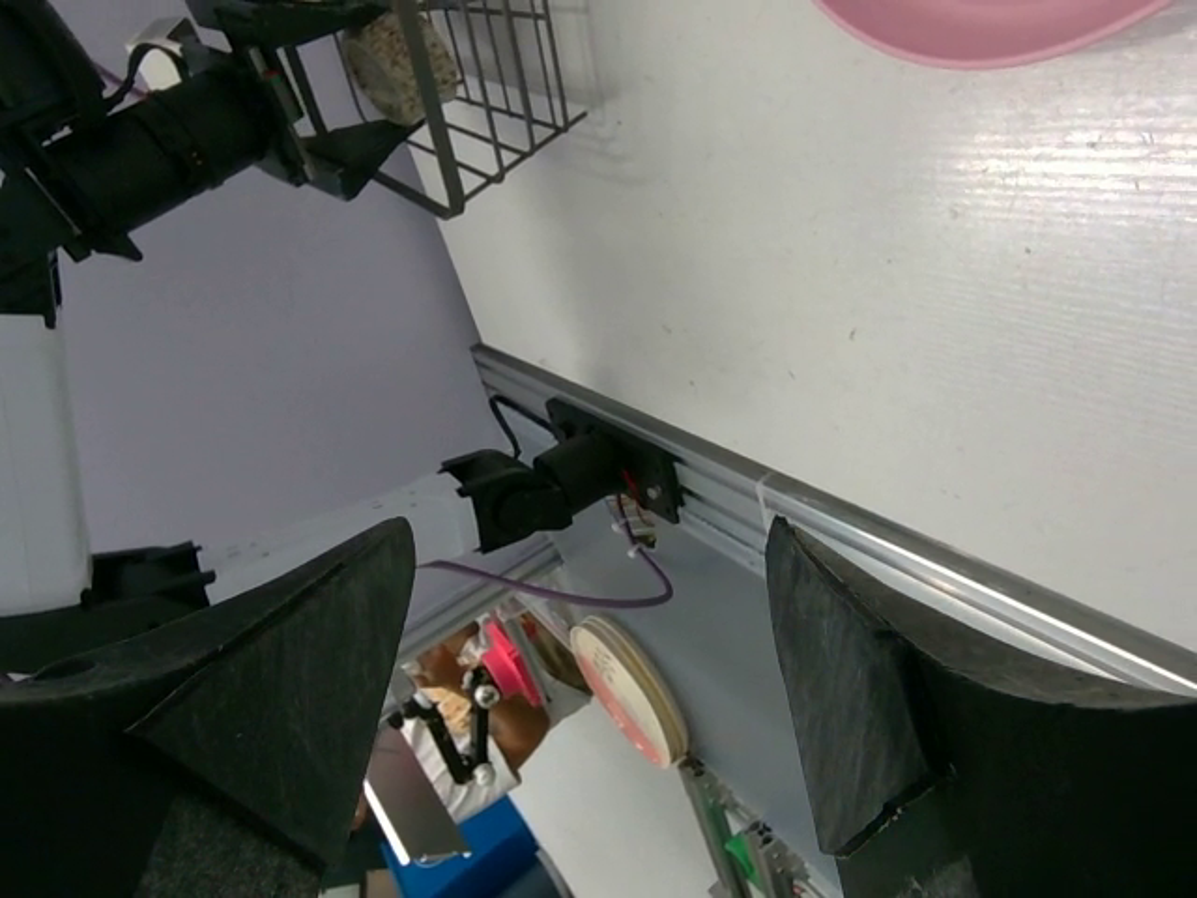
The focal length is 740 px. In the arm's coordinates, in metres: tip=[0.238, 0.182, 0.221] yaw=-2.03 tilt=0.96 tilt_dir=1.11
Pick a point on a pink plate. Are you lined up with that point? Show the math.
Pink plate: at (932, 32)
Spot straight below the gripper: (1156, 204)
Error right in the image ≈ -0.080 m
Error up in the image ≈ 0.031 m
Image right, in the arm's axes = (cos(yaw), sin(yaw)) = (cos(-2.03), sin(-2.03)) = (-0.443, -0.896)
Image up, in the arm's axes = (-sin(yaw), cos(yaw)) = (0.896, -0.443)
Move = error right * image right + error up * image up = -0.080 * (-0.443, -0.896) + 0.031 * (0.896, -0.443) = (0.063, 0.058) m
Goal = tip + move = (0.238, 0.182) + (0.063, 0.058) = (0.301, 0.240) m
Distance to move = sqrt(0.063^2 + 0.058^2) = 0.086 m
Lined up (within 0.02 m)? 0.086 >= 0.02, so no
